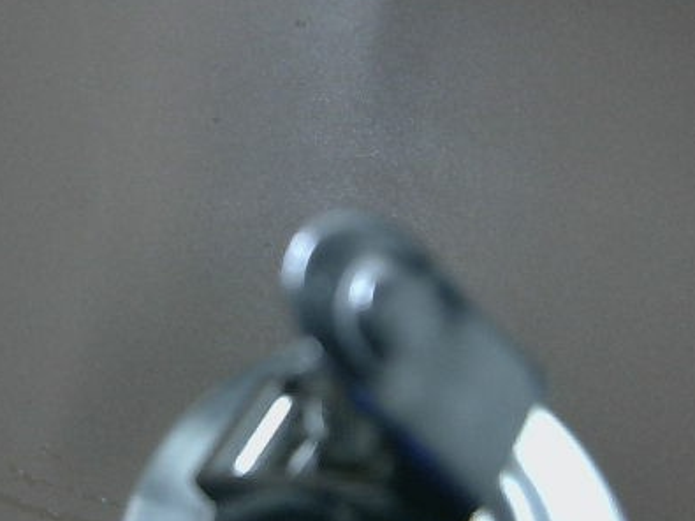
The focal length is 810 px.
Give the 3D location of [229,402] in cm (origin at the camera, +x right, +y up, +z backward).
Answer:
(-3.7, -4.5, -25.8)

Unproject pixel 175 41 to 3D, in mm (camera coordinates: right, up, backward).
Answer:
(-67, 85, -309)

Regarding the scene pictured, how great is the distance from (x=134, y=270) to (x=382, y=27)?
137 millimetres

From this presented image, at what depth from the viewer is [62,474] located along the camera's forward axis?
0.25m

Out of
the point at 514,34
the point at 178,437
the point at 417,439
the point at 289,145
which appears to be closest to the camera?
the point at 417,439

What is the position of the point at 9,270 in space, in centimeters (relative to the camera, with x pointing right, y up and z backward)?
(-11.6, -0.3, -27.1)

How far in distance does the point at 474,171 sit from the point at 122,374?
14.4cm

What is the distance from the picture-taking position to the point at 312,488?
0.19m

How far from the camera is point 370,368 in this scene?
199mm

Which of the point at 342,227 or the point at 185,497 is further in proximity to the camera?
the point at 342,227

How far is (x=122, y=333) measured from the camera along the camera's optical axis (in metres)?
0.27

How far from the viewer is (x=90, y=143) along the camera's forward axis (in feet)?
0.95

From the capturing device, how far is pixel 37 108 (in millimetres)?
293

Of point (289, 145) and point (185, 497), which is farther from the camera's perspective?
point (289, 145)

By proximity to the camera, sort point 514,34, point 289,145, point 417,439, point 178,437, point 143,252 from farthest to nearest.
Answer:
point 514,34, point 289,145, point 143,252, point 178,437, point 417,439

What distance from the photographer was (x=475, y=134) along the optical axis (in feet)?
1.01

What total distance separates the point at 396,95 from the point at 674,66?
0.363 feet

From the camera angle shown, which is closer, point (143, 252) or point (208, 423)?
point (208, 423)

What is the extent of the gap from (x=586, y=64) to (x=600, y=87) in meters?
0.01

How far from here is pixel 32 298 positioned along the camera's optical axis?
269 millimetres

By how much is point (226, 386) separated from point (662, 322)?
0.15 m

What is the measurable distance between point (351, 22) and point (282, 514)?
20.1cm

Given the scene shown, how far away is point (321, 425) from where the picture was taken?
0.638 ft
